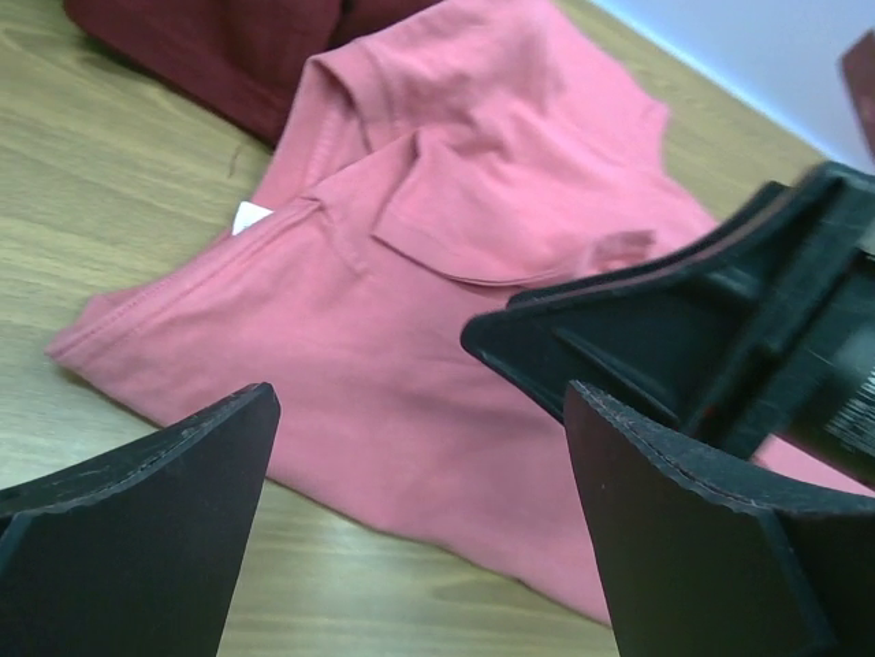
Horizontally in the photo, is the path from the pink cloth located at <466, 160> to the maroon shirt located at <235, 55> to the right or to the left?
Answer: left
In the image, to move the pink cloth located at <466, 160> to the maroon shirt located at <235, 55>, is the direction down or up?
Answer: up
